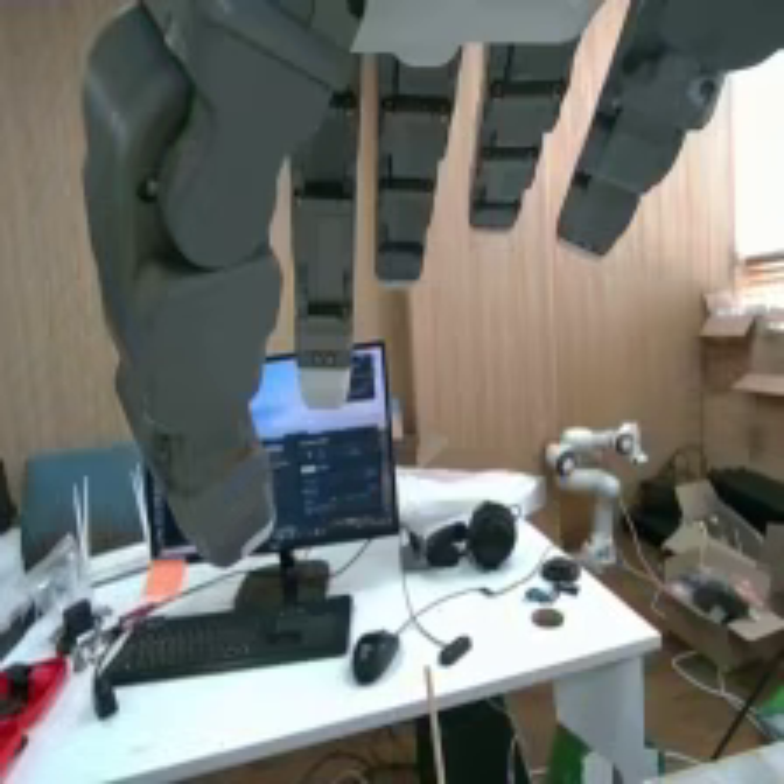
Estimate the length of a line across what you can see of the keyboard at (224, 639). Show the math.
Actual size ~ 42.6 cm
Endpoints: (121, 653), (347, 624)
Size in pixels = sqrt((347 - 121)**2 + (653 - 624)**2) = 228 px
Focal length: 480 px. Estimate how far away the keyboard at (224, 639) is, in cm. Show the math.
Distance = focal length * actual size / size in pixels = 480 * 42.6 / 228 = 89.7 cm
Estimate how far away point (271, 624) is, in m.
0.928
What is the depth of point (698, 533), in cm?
230.0
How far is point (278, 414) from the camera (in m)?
1.062
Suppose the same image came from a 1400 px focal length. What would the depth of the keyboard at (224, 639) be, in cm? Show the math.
Distance = focal length * actual size / size in pixels = 1400 * 42.6 / 228 = 261.6 cm
